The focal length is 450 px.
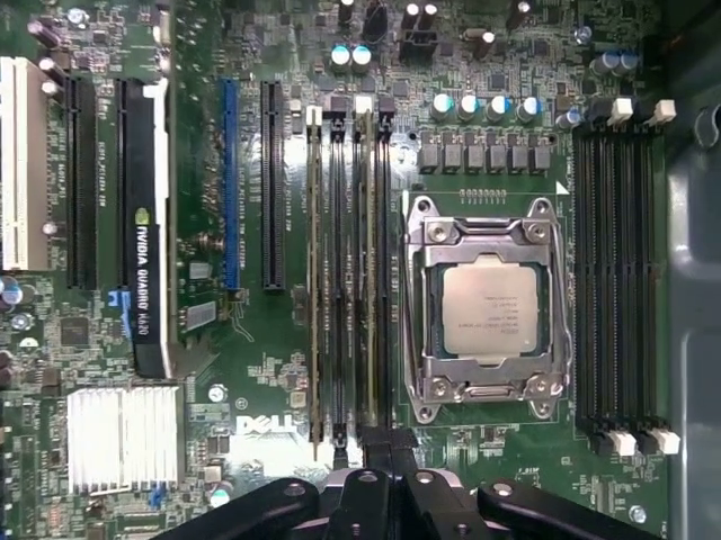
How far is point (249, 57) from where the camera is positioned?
199 millimetres

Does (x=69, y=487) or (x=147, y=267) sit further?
(x=69, y=487)

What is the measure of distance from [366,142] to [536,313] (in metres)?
0.108

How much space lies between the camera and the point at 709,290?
0.633 feet

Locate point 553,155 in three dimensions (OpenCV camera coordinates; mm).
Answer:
(92, -57, 209)

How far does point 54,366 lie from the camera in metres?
0.192

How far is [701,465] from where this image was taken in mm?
199

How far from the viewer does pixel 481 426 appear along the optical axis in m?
0.206

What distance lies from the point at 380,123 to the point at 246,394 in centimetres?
13.2

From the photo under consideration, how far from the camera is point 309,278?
19.7cm

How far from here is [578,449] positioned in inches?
8.24

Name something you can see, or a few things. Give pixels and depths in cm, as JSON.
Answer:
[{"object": "CPU socket", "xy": [490, 309], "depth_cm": 19.9}]

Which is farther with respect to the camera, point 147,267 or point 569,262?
point 569,262

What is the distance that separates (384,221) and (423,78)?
6.9 centimetres

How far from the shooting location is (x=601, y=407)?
0.206 m

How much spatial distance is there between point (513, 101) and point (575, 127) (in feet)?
0.102

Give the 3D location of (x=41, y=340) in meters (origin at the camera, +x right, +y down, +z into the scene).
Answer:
(-0.138, 0.028, 0.192)
